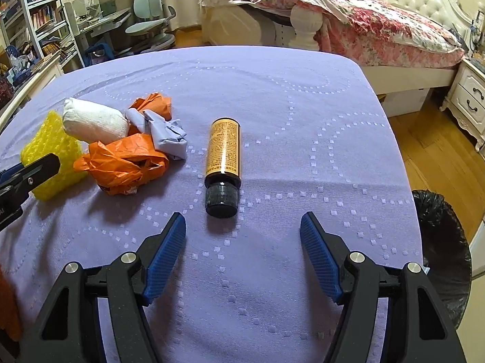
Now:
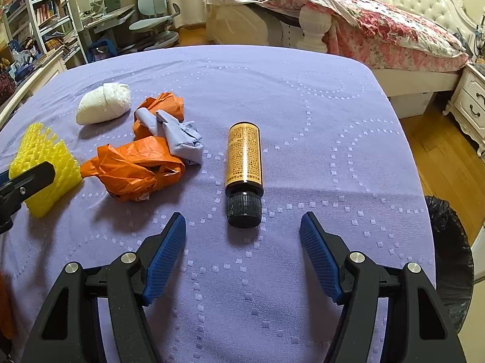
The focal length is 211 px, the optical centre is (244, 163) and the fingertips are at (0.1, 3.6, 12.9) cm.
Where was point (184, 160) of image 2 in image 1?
[168, 155]
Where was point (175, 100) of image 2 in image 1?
[163, 100]
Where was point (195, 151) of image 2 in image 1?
[179, 146]
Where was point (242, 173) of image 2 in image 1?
[220, 165]
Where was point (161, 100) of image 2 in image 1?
[150, 100]
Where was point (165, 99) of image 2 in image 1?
[154, 99]
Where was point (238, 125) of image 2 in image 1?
[219, 120]
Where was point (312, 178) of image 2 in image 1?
[292, 170]
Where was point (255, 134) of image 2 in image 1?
[234, 129]
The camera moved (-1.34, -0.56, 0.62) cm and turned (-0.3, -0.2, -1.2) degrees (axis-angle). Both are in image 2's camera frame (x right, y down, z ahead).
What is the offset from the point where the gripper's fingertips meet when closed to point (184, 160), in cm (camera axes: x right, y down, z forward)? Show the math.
Match in image 1: (168, 155)
Lens distortion: too large to triangulate
Depth by eye ≈ 14.1 cm
Right of the camera = (x − centre x) × depth / focal length = (184 − 244) × 14.1 / 211 = -4.0 cm
Down from the camera = (y − centre y) × depth / focal length = (160 − 163) × 14.1 / 211 = -0.2 cm
From the fingertips = (right, down, depth) − fingertips = (-4.0, -0.2, 14.1) − (0.1, 3.6, 12.9) = (-4.1, -3.8, 1.2) cm
Is that point where the fingertips would close? no
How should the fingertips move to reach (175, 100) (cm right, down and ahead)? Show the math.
Match in image 1: (163, 100)
Lens distortion: too large to triangulate
Depth by eye ≈ 18.5 cm
Right of the camera ≈ -6.4 cm
Down from the camera ≈ -5.9 cm
From the fingertips = (right, down, depth) − fingertips = (-6.4, -5.9, 18.5) − (0.1, 3.6, 12.9) = (-6.5, -9.5, 5.6) cm
Is that point where the fingertips would close? no
